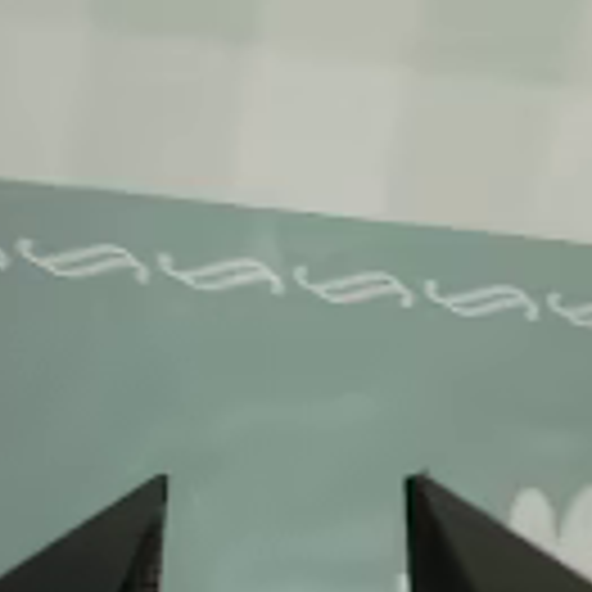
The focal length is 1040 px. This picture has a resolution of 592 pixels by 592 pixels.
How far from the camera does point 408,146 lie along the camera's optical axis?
264 millimetres

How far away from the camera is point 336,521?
291 millimetres

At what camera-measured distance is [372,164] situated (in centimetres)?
26.4

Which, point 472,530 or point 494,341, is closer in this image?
point 472,530

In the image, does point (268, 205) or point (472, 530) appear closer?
point (472, 530)

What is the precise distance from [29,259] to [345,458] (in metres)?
0.101

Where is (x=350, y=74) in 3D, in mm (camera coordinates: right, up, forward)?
(13, 55, 257)

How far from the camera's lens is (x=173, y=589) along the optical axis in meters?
0.289

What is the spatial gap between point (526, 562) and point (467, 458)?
0.460ft

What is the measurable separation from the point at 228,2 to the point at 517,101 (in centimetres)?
7.7

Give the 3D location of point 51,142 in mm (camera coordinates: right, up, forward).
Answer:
(-59, 37, 250)

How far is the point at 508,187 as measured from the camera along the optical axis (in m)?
0.271

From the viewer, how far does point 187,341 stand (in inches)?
10.58

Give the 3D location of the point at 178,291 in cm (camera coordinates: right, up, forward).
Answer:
(-3.0, 0.1, 26.5)

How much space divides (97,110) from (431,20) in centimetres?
8.5

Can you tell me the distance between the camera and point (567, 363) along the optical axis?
11.36 inches

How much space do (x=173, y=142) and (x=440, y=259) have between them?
0.076m

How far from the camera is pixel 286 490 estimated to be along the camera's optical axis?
28.6cm

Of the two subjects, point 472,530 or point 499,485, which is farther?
point 499,485

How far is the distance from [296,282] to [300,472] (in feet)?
0.178

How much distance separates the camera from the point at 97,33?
0.803 feet
